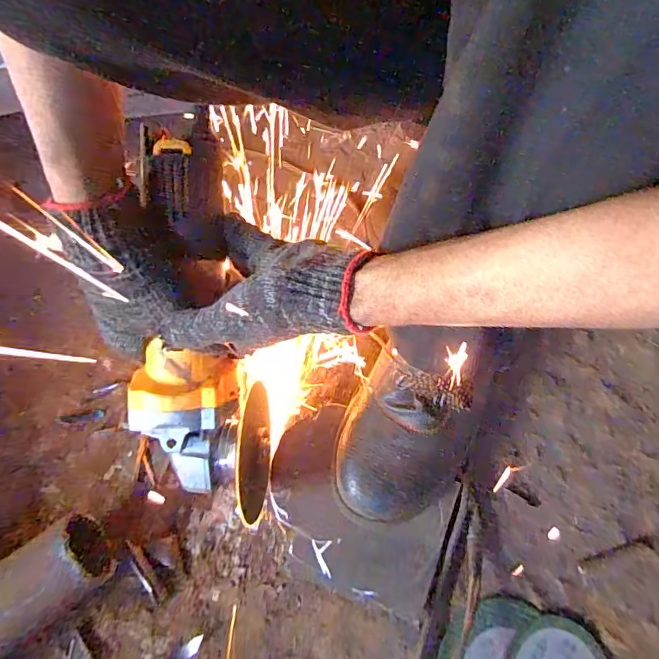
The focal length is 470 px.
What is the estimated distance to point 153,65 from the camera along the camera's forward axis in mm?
243

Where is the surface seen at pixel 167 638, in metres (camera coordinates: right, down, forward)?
(-0.125, 0.246, 0.434)

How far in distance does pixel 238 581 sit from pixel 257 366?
17.9 centimetres

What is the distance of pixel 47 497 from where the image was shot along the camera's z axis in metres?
0.477

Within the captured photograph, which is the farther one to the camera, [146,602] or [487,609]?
[146,602]

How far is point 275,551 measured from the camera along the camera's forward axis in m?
0.436

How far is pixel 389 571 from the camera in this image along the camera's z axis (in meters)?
0.408

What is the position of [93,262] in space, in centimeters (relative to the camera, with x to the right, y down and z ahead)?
(-14.0, -4.3, 30.4)

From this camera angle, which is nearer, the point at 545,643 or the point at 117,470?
the point at 545,643

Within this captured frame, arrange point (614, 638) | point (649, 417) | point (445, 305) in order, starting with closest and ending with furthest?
point (445, 305), point (614, 638), point (649, 417)

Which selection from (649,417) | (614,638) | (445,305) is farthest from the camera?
(649,417)

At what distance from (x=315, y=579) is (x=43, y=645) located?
0.725 feet

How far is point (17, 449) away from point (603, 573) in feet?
1.755

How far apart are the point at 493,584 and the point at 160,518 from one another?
29.0 cm

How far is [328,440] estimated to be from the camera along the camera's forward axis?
43.7cm

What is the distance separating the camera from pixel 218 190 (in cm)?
36.6

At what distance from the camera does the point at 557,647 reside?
1.261 ft

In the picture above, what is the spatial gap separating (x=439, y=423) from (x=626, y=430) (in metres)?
0.200

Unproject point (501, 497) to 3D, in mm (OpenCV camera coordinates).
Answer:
(156, 146, 420)

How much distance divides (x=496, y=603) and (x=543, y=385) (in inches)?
7.37

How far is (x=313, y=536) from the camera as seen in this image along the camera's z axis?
1.365 ft

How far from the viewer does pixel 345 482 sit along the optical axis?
14.90 inches

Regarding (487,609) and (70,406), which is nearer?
(487,609)
